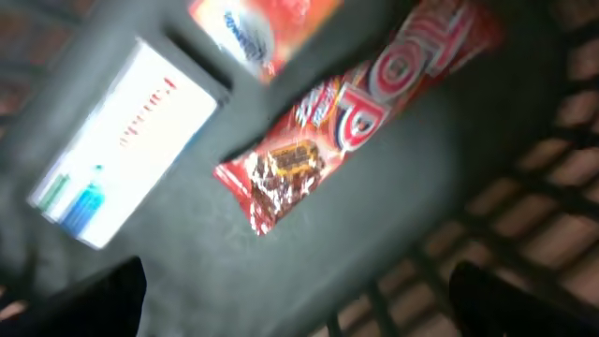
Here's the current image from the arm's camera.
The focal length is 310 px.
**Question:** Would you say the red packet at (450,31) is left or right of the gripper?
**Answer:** Right

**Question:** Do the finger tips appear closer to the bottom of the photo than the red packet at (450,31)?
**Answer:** Yes

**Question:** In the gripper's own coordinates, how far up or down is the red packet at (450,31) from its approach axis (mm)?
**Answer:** 67 millimetres up

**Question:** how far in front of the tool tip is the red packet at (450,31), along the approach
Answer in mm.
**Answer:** Roughly 99 millimetres

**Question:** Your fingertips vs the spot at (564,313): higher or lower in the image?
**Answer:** Higher

